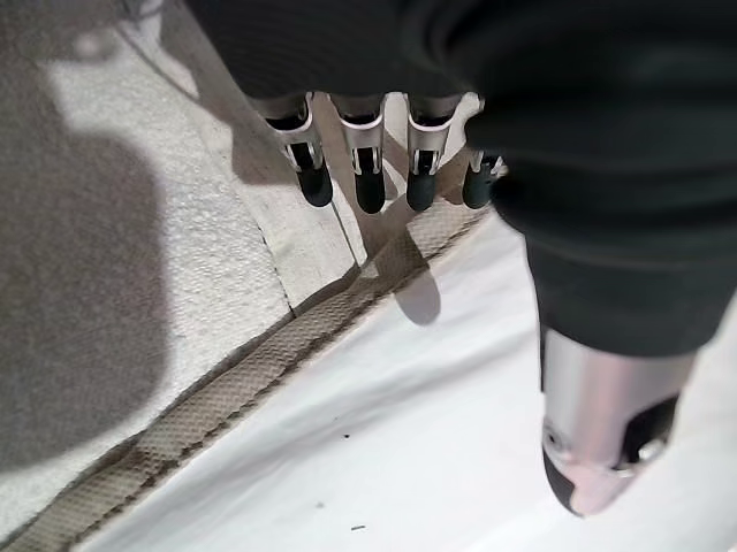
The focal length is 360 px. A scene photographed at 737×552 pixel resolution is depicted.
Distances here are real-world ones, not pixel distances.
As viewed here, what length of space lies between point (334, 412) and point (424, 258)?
102 millimetres

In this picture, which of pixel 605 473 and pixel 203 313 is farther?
pixel 203 313

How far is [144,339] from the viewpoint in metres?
0.186

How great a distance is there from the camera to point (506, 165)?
6.4cm

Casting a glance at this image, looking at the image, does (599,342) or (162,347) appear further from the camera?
(162,347)

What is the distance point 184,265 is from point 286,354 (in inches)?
2.78

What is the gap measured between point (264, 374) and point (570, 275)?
168 mm

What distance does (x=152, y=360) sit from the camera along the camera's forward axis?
0.619 feet

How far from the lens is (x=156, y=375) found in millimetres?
190

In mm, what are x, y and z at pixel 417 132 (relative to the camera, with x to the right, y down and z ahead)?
(17, -69, 151)

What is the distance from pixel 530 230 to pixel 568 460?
6.1cm

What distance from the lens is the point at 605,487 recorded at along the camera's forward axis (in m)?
0.089

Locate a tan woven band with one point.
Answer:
(232, 392)

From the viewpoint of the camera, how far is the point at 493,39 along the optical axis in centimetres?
5.1

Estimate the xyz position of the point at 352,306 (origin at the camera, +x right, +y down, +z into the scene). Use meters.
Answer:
(-0.013, 0.006, 0.204)

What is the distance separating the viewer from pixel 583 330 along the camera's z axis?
0.070 m

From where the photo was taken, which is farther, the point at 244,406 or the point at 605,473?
the point at 244,406

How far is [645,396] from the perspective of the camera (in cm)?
7.2
